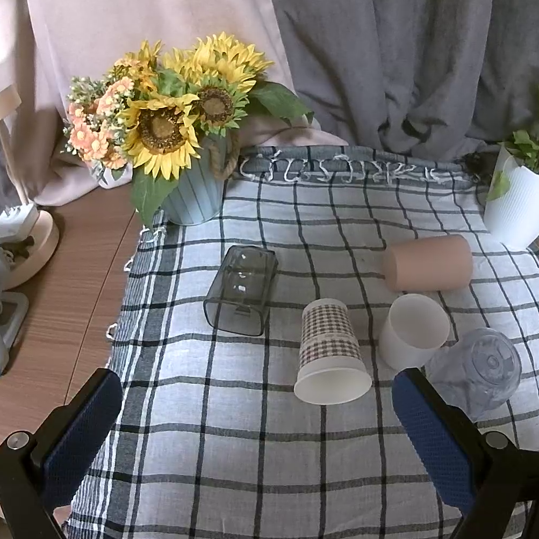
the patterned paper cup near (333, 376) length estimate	107 millimetres
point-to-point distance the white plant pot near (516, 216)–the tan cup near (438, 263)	224 millimetres
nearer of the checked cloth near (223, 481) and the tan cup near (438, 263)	the checked cloth
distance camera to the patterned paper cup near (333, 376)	289 millimetres
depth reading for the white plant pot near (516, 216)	416 millimetres
